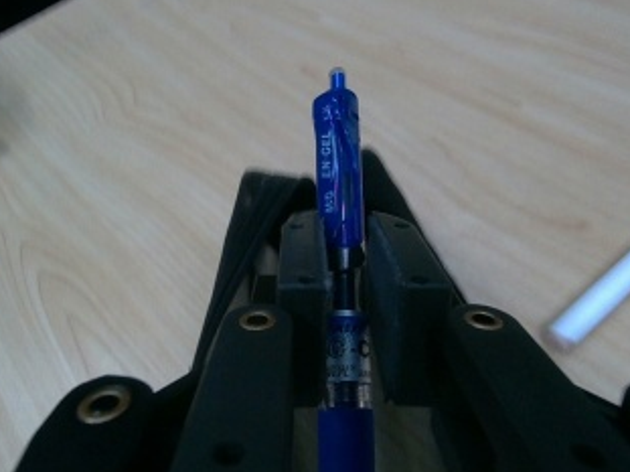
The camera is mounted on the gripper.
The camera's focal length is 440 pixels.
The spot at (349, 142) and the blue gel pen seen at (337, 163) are 7 mm apart.
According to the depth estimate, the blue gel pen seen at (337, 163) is 109 mm from the camera.
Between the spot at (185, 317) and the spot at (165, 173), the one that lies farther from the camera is the spot at (165, 173).
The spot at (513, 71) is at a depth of 302 mm.
